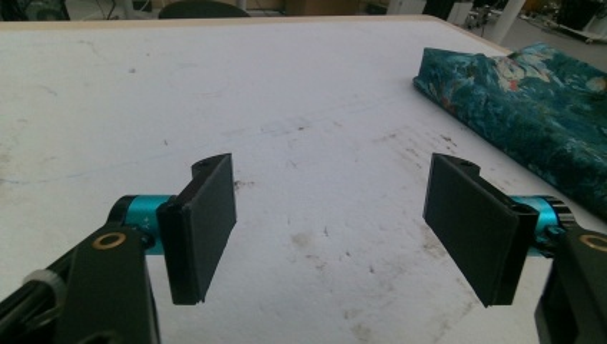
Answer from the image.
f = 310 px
What margin of depth does the spot at pixel (338, 225) have over the spot at pixel (206, 208)? A rough figure will do.
Answer: Approx. 9 centimeters
the depth at the spot at pixel (278, 235)? A rough figure will do.
Answer: Approx. 16 centimeters
Would you say the spot at pixel (277, 324) is behind the spot at pixel (119, 39), depth-wise, from the camera's view?
Answer: No
How far does the spot at pixel (368, 211) lie from the point of view of this shot? A rough figure will do.
Answer: Approx. 18 centimeters
Check: the spot at pixel (208, 248) nearer than 20 centimeters to camera?
Answer: Yes
